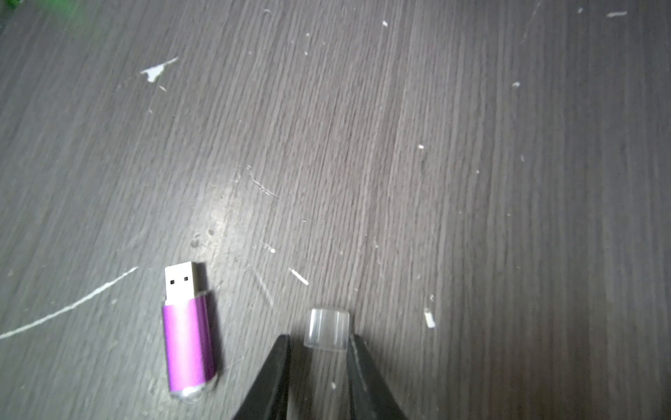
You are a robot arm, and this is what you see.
how far to the purple usb drive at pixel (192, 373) from the fingertips
Measure in m. Leave out the unit.

0.053

